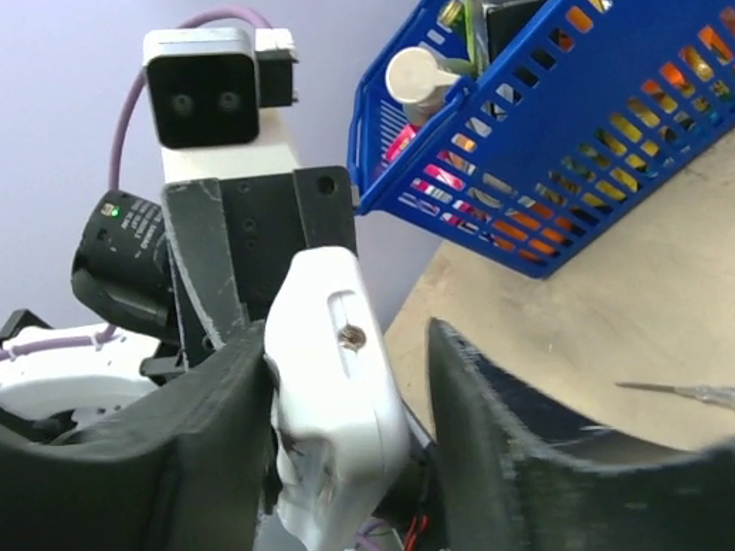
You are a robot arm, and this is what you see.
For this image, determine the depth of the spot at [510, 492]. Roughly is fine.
Approximately 7 centimetres.

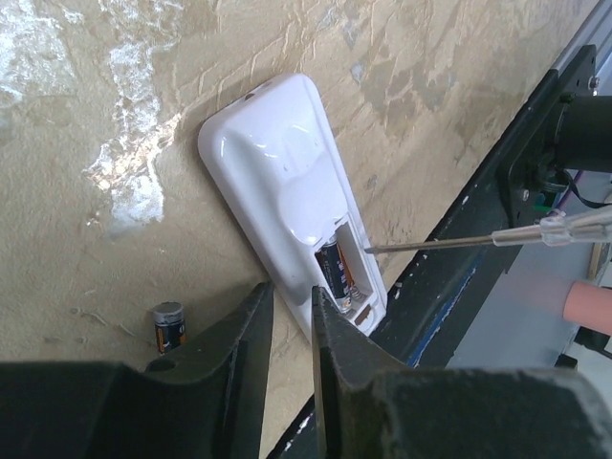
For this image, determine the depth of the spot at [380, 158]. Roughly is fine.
Approximately 19 centimetres.

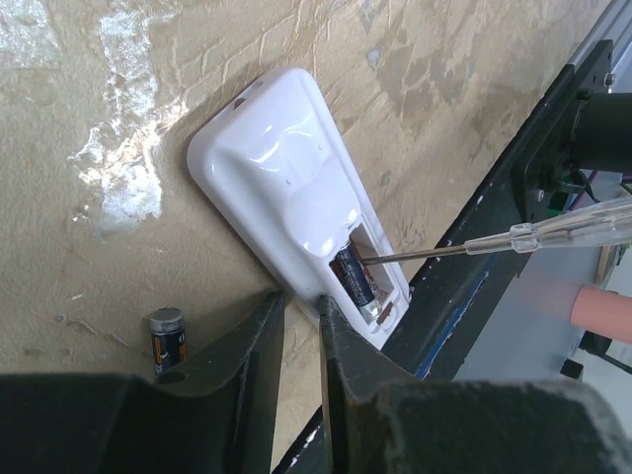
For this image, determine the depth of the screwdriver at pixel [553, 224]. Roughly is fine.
Approximately 12 centimetres.

